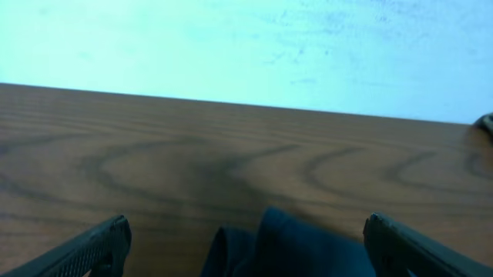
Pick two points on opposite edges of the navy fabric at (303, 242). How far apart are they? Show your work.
Actual span ≈ 12.4 cm
Opposite edges: (213, 242), (356, 242)
Span in the image = 356 - 213 = 143 px
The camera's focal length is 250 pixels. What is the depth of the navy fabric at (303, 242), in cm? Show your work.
Depth = focal length · actual span / span in the image = 250 · 12.4 / 143 = 21.7 cm
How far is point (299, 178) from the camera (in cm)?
25.8
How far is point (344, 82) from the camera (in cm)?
31.0
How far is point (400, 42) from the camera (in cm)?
27.6
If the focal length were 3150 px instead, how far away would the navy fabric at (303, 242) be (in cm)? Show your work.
Depth = focal length · actual span / span in the image = 3150 · 12.4 / 143 = 273.1 cm
